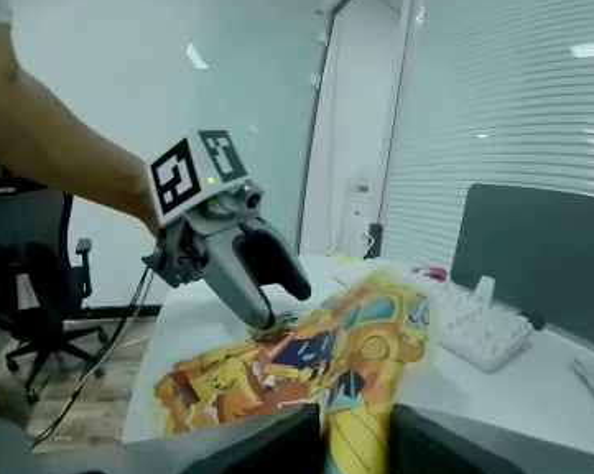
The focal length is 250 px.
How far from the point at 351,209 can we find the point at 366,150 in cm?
51.9

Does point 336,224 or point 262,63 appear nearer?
point 262,63

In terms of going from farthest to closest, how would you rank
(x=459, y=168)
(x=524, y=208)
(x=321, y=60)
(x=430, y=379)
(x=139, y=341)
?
1. (x=321, y=60)
2. (x=139, y=341)
3. (x=459, y=168)
4. (x=524, y=208)
5. (x=430, y=379)

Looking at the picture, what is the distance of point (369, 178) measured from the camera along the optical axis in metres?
2.02

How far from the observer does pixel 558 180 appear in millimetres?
322

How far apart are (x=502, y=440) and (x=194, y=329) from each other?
297 mm

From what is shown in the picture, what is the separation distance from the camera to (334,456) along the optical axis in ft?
0.27

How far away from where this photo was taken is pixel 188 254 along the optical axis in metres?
0.25

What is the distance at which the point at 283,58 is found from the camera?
5.241ft

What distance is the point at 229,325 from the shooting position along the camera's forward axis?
0.964ft

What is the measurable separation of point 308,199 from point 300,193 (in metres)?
0.09

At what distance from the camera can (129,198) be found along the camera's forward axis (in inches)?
10.33

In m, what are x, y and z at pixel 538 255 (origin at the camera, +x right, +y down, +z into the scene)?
(0.435, 0.016, 0.321)

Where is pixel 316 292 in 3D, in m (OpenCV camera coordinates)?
(0.034, 0.098, 0.436)

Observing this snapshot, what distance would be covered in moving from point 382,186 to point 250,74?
1.31 meters

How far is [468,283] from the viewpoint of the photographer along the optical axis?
46.6 centimetres

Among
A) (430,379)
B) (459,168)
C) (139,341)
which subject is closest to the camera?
(430,379)

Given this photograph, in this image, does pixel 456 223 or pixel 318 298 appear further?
pixel 456 223

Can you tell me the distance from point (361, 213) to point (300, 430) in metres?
2.07

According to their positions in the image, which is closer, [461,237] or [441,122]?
[461,237]

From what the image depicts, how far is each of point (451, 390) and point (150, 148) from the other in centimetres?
192.0

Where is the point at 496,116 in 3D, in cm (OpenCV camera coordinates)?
(45.5, -31.9, 46.5)

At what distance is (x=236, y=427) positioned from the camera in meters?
0.07
